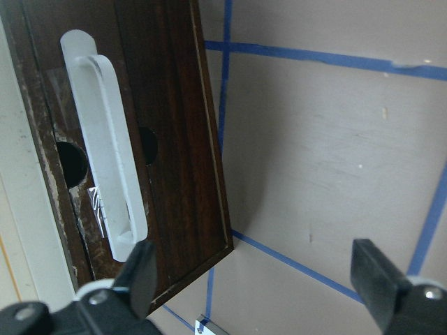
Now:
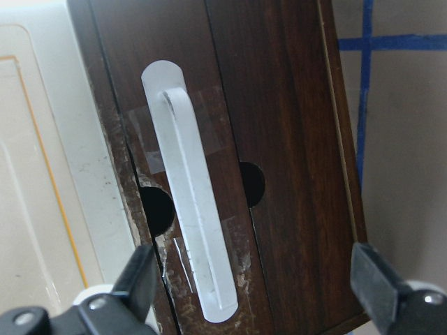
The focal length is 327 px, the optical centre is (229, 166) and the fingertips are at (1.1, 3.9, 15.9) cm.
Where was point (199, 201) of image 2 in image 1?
[120, 150]
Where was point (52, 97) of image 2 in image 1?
out of view
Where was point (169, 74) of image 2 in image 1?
[85, 42]
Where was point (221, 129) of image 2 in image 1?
[125, 97]
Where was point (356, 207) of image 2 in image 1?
[218, 168]
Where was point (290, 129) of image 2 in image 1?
[175, 104]
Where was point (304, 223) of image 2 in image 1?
[186, 179]
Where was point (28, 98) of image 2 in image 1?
out of view
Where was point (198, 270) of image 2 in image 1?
[109, 216]
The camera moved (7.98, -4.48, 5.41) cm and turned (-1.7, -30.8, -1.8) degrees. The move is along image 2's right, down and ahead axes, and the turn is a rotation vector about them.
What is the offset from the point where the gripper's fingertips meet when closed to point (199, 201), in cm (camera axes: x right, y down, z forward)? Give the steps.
Match in image 1: (120, 150)
Lens distortion: small
With the camera's turn undone = (120, 150) rotated by (1.7, 30.8, 1.8) degrees = (301, 140)
Disparity in x = 301 - 199 = 102 px
Pixels from centre = 301 - 229 = 72 px
Depth = (focal length * move right - pixels from centre * move ahead) / disparity = (327 * 7.98 - 72 * 5.41) / 102 = (2609.46 - 389.52) / 102 = 2219.94 / 102 = 21.8 cm
Right of the camera = (x - centre x) * depth / focal length = (199 - 229) * 21.8 / 327 = -2.0 cm
Down from the camera = (y - centre y) * depth / focal length = (201 - 166) * 21.8 / 327 = 2.3 cm
Offset = (right, down, depth) - fingertips = (-2.0, 2.3, 21.8) - (1.1, 3.9, 15.9) = (-3.1, -1.6, 5.9) cm
If I closed now, would that point be between the fingertips? no
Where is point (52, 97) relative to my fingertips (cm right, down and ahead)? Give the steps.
Match in image 1: out of view, so can't triangulate
Estimated depth ≈ 21.7 cm
Right of the camera = (x - centre x) * depth / focal length = (52 - 229) * 21.7 / 327 = -11.7 cm
Down from the camera = (y - centre y) * depth / focal length = (97 - 166) * 21.7 / 327 = -4.6 cm
Offset = (right, down, depth) - fingertips = (-11.7, -4.6, 21.7) - (1.1, 3.9, 15.9) = (-12.8, -8.5, 5.8) cm
If I closed now, would that point be between the fingertips? no
